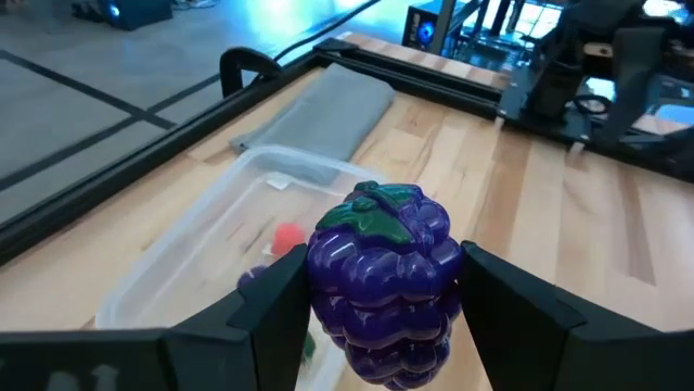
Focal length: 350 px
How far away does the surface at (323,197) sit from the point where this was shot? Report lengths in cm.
36.5

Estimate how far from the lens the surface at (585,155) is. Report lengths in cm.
47.3

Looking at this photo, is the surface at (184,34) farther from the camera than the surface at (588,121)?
Yep

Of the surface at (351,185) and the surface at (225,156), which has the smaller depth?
surface at (351,185)

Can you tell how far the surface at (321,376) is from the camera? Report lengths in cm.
23.7

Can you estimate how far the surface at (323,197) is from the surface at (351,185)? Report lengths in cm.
10.0

